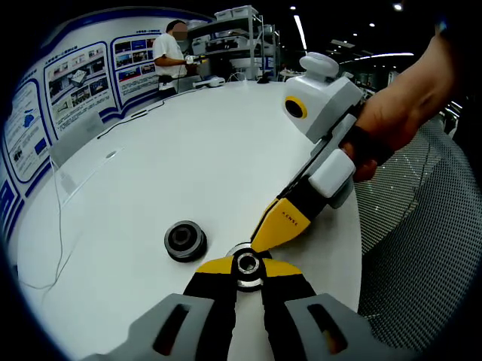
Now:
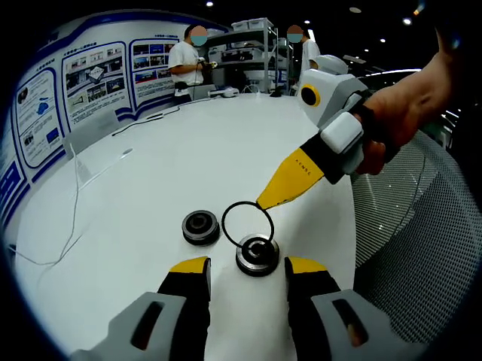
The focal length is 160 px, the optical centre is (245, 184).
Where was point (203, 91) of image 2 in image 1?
[188, 82]
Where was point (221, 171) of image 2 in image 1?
[206, 168]
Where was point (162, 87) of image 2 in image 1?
[146, 83]
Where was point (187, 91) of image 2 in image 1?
[171, 84]
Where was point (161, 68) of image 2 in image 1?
[145, 64]
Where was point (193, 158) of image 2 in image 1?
[176, 156]
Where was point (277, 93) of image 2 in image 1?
[264, 80]
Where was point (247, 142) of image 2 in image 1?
[234, 133]
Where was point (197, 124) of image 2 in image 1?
[181, 117]
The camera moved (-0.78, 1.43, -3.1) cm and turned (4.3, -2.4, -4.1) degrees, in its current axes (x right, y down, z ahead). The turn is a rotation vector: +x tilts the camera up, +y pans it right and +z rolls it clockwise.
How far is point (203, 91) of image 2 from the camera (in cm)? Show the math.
In image 1: (188, 82)
Lens distortion: too large to triangulate
Depth ~ 138.6 cm
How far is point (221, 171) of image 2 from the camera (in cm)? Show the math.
In image 1: (206, 168)
Lens distortion: small
Without the rotation = (206, 168) rotated by (-4.3, 2.4, 4.1) degrees = (214, 178)
Disparity in x = 214 - 221 = -7 px, too small to triangulate
Depth ~ 29.4 cm
